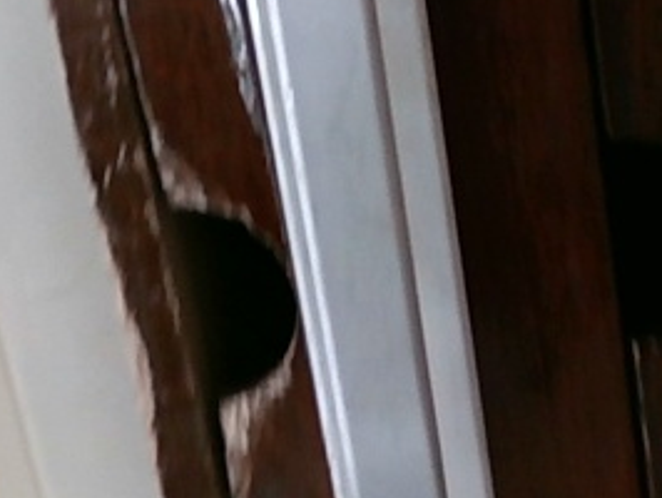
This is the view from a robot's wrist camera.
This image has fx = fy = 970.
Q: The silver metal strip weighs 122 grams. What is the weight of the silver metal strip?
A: The silver metal strip weighs 122 grams.
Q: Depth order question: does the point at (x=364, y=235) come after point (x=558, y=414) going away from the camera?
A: no
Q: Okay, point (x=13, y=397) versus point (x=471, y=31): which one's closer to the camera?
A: point (x=471, y=31)
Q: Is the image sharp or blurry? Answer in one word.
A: Blurry
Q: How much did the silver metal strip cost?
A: The photo doesn't show a price, so I can't tell what the silver metal strip cost.
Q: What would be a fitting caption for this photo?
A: A close-up of a long silver metal strip against dark reddish-brown wood with a rough-edged dark hole.
